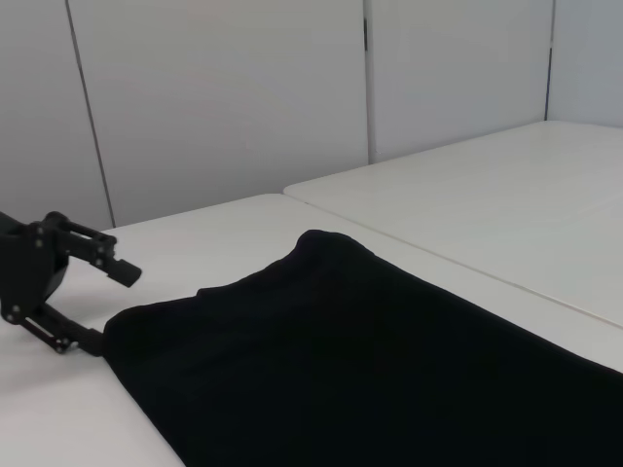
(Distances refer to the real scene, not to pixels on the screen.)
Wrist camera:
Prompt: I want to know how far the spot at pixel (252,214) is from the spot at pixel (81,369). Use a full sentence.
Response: The actual distance between the spot at pixel (252,214) and the spot at pixel (81,369) is close to 13.8 in.

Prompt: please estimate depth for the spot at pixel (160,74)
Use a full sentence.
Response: The distance from the camera to the spot at pixel (160,74) is 31.3 in.

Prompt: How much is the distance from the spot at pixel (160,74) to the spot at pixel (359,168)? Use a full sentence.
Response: The distance of the spot at pixel (160,74) from the spot at pixel (359,168) is about 12.9 in.

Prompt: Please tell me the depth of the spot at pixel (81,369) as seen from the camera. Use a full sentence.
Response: The range from the camera to the spot at pixel (81,369) is 17.3 in.

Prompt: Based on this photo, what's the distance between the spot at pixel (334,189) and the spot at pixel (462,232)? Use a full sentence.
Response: The real-world distance between the spot at pixel (334,189) and the spot at pixel (462,232) is approximately 9.7 in.

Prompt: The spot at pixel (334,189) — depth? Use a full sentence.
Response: The camera is separated from the spot at pixel (334,189) by 32.8 in.

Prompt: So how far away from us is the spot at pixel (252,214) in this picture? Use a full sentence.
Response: The photo places the spot at pixel (252,214) at a depth of 29.7 in.

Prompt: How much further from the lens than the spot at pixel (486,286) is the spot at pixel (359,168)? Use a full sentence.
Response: In this image, the spot at pixel (359,168) is behind the spot at pixel (486,286) by roughly 16.6 in.

